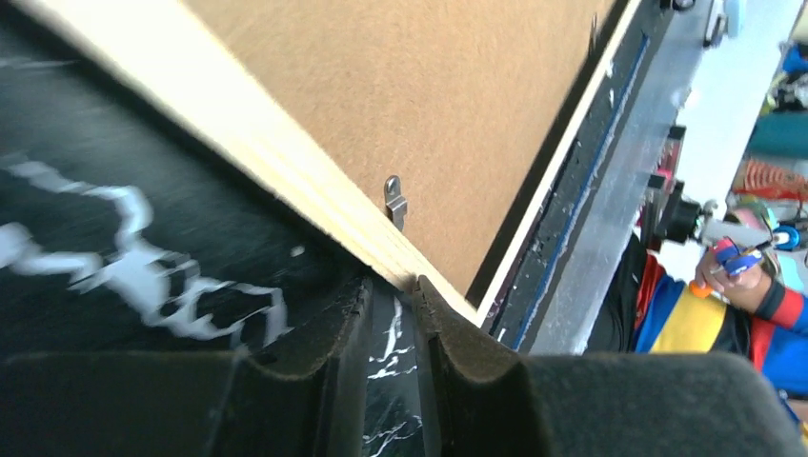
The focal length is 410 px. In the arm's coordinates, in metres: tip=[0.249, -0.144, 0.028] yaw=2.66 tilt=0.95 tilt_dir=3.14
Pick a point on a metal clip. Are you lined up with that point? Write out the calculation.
Metal clip: pixel (393, 199)
Going straight down, the gripper lands at: (389, 281)
Offset right in the picture ≈ 0.013 m
Offset up in the picture ≈ 0.026 m
Picture right, in the arm's axes = (cos(yaw), sin(yaw)) = (cos(2.66), sin(2.66)) = (-0.886, 0.463)
Picture up, in the arm's axes = (-sin(yaw), cos(yaw)) = (-0.463, -0.886)
Move = offset right * picture right + offset up * picture up = 0.013 * (-0.886, 0.463) + 0.026 * (-0.463, -0.886) = (-0.024, -0.017) m
Target = tip + move = (0.249, -0.144) + (-0.024, -0.017) = (0.225, -0.161) m
Distance to move = sqrt((-0.024)^2 + (-0.017)^2) = 0.029 m
Lined up (within 0.02 m)? 0.029 >= 0.02, so no
